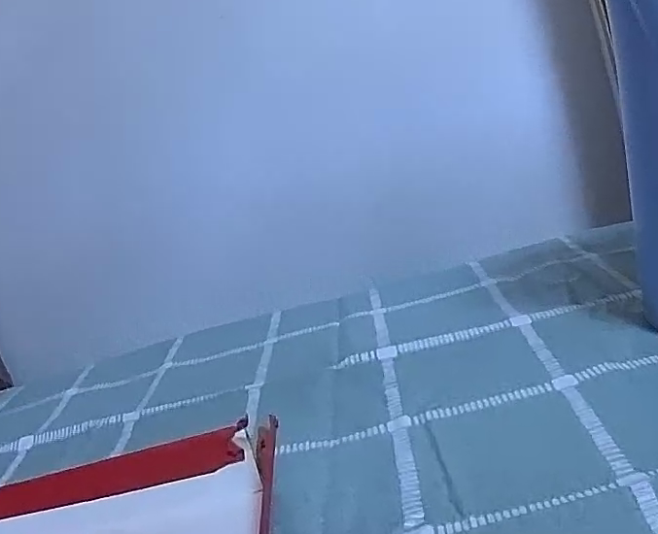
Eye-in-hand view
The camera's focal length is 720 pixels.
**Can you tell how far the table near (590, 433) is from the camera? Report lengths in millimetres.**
311 millimetres

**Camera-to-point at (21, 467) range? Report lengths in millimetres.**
456 millimetres

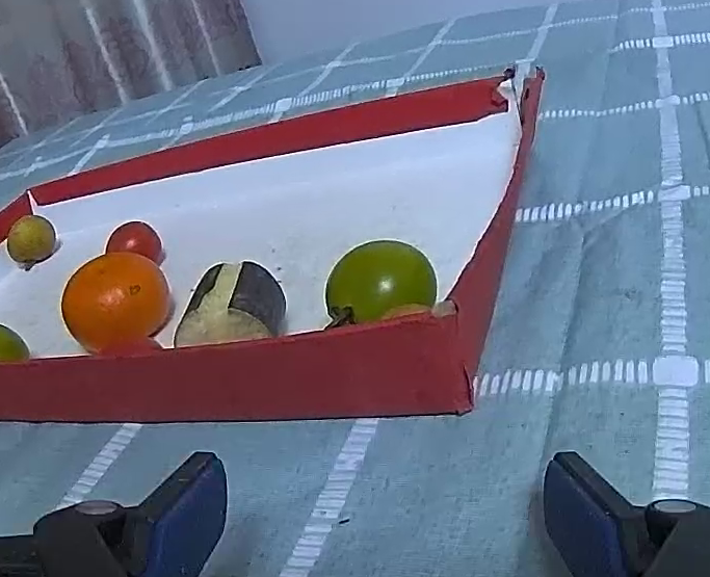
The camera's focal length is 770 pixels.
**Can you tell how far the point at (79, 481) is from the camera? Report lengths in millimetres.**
246 millimetres

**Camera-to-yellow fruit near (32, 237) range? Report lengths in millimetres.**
426 millimetres

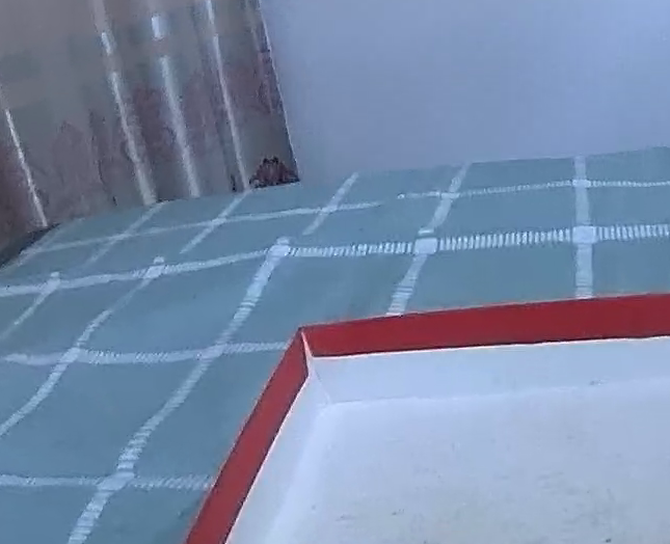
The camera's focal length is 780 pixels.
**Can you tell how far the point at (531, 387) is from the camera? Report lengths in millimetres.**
284 millimetres

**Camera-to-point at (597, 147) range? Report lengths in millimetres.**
1070 millimetres

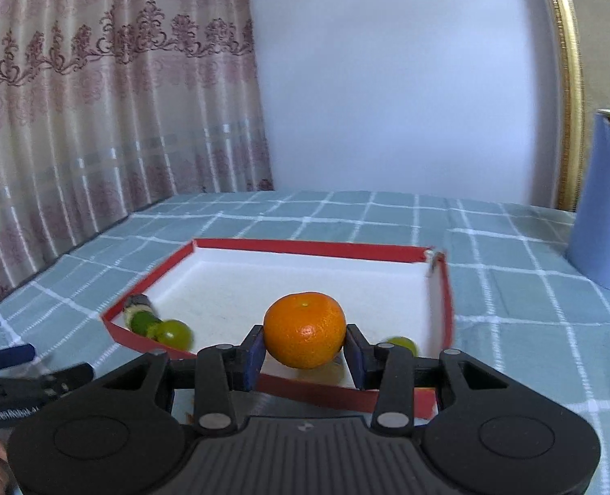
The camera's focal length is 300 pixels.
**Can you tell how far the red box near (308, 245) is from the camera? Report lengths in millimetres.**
364 millimetres

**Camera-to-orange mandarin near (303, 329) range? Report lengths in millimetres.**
121 millimetres

